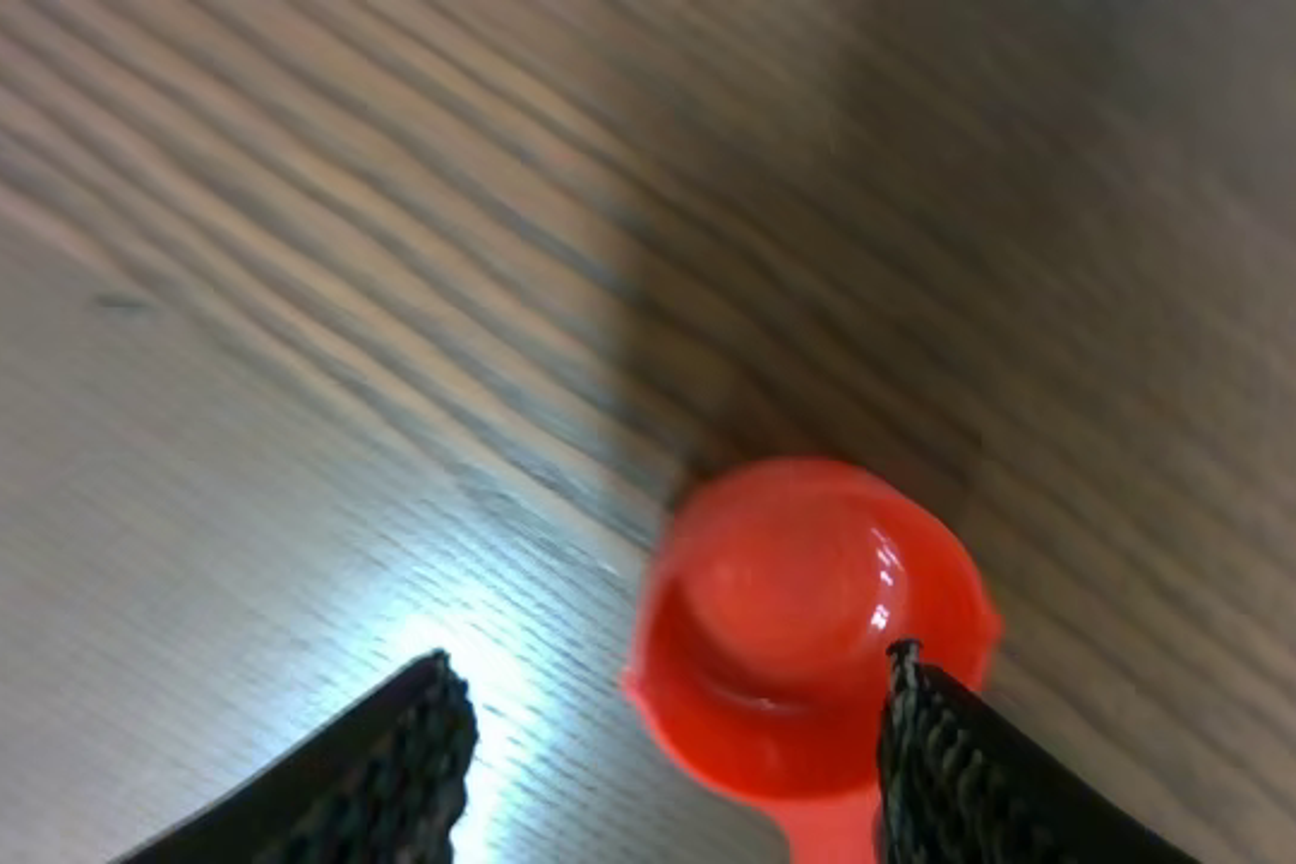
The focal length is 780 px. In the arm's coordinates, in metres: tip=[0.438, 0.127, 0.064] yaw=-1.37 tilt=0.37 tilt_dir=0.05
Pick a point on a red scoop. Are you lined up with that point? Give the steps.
Red scoop: pixel (810, 572)
Going straight down, the gripper lands at: (660, 587)
Gap right in the picture ≈ 0.031 m
Gap up in the picture ≈ -0.001 m
Picture right, in the arm's axes = (cos(yaw), sin(yaw)) = (cos(-1.37), sin(-1.37)) = (0.199, -0.980)
Picture up, in the arm's axes = (-sin(yaw), cos(yaw)) = (0.980, 0.199)
Move = gap right × picture right + gap up × picture up = 0.031 × (0.199, -0.980) + (-0.001) × (0.980, 0.199) = (0.005, -0.031) m
Goal = tip + move = (0.438, 0.127) + (0.005, -0.031) = (0.443, 0.096) m
Distance to move = √(0.005² + (-0.031)²) = 0.031 m
Lined up (within 0.02 m)? 0.031 ≥ 0.02, so no
